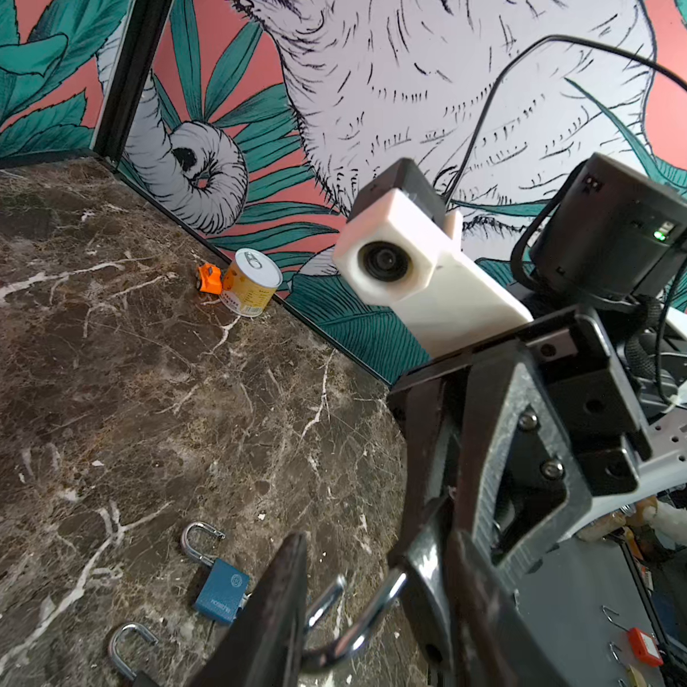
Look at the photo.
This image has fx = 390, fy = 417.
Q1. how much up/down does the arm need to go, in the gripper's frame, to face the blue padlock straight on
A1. 241 mm down

